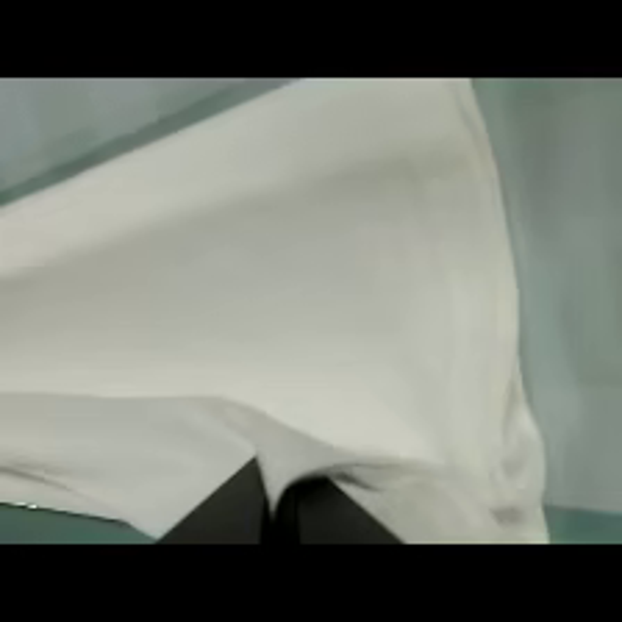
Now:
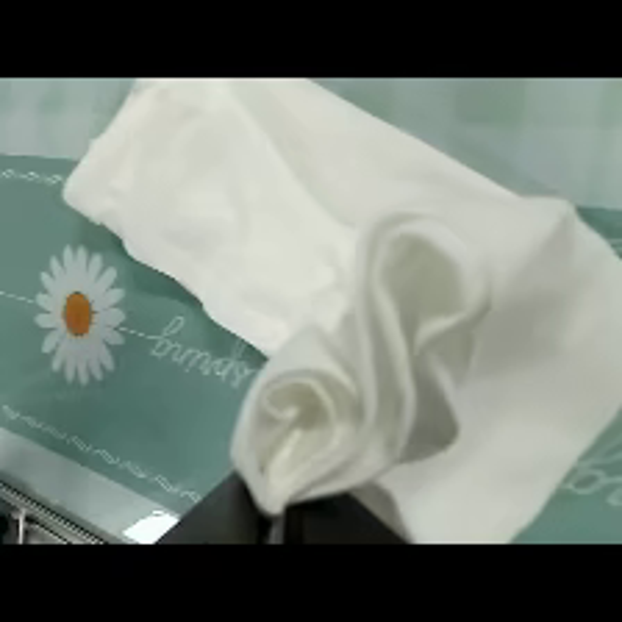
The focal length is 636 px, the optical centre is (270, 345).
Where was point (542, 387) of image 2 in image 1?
out of view
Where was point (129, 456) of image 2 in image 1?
out of view
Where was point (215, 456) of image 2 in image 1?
out of view
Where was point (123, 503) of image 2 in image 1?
out of view
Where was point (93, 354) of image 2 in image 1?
out of view
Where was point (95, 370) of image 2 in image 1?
out of view
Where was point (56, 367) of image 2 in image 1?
out of view
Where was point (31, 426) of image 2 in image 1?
out of view
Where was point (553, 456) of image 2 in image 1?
out of view
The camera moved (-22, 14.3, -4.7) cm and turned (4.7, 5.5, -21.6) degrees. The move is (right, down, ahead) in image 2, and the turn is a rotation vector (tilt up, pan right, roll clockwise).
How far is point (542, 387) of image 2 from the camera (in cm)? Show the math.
Same point in image 1: out of view, so can't triangulate
Depth ≈ 34.7 cm
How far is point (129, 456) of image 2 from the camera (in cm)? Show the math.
Same point in image 1: out of view, so can't triangulate
Depth ≈ 55.4 cm
